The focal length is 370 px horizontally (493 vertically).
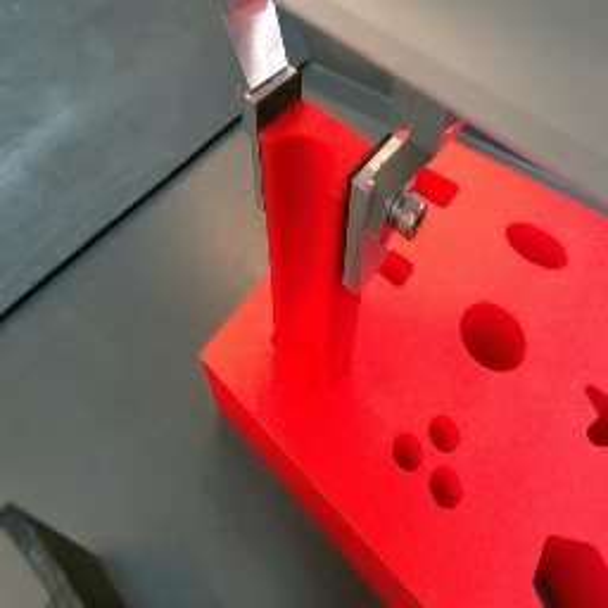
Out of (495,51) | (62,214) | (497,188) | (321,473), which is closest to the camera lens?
(495,51)

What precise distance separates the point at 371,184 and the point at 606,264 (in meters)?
0.199

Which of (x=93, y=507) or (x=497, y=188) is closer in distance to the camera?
(x=93, y=507)

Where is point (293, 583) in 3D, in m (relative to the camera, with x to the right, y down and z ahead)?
(-0.002, 0.107, 0.188)

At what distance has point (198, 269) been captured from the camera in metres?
0.292

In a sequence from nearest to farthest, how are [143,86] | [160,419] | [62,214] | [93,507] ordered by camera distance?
[93,507], [160,419], [62,214], [143,86]

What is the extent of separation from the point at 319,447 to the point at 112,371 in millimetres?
157

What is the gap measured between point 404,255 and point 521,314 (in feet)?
0.223

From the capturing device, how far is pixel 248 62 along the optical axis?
12.0cm

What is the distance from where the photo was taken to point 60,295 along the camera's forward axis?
283 mm

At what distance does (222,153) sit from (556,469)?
0.322 meters

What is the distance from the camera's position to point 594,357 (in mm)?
189

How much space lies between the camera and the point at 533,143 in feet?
0.199

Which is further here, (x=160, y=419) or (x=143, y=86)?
(x=143, y=86)

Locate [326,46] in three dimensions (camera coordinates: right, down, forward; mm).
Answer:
(35, -229, 436)

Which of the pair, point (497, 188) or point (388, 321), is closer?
point (388, 321)

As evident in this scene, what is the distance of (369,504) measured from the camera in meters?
0.158

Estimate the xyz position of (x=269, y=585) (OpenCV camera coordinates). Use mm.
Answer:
(-14, 108, 188)

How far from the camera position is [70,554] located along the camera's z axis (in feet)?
0.524

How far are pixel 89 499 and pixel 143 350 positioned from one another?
7.7 centimetres

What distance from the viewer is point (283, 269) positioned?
0.153 m

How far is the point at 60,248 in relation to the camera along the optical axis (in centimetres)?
29.6
